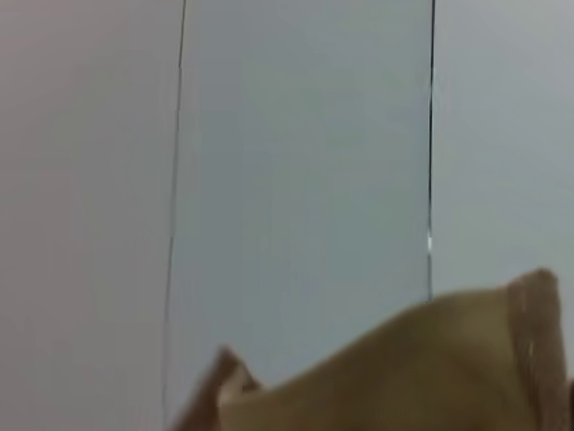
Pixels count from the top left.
The camera is separated from the surface at <113, 59> by 570 millimetres.
Between the surface at <4, 313> and the surface at <406, 51>, the more distant from the lens is the surface at <406, 51>.
The straight-line distance between the surface at <302, 259> and the surface at <90, 219> is 229 millimetres.
The surface at <90, 219> sits 546 millimetres from the camera.
Measured from the camera, the surface at <302, 259> is 719 millimetres away.
The z-distance from the camera to the surface at <444, 154> is 894 millimetres.
Between the surface at <444, 154> and the surface at <113, 59>, the distance is 441 millimetres.
